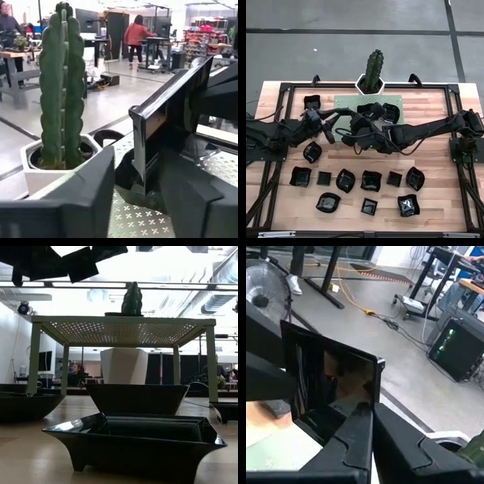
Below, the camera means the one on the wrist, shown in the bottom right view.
* **the surface at x=446, y=369 or the square mini plate at x=332, y=387 in front:** the square mini plate at x=332, y=387
* **nearest to cam (the surface at x=256, y=247|the surface at x=277, y=390):** the surface at x=277, y=390
* **Euclidean the surface at x=446, y=369–the square mini plate at x=332, y=387:** 288 cm
* **the surface at x=470, y=420 distance to camera:** 229 cm
* **camera range to the surface at x=372, y=331:** 296 cm
* **the surface at x=378, y=468 depth value:** 9 cm
* **measured depth of the surface at x=297, y=301:** 287 cm
